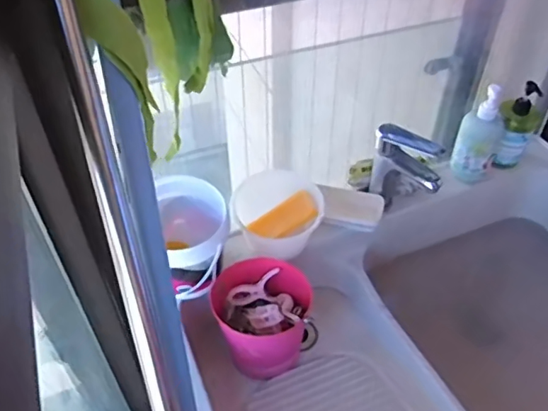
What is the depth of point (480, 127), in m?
0.933
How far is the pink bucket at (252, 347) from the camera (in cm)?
86.1
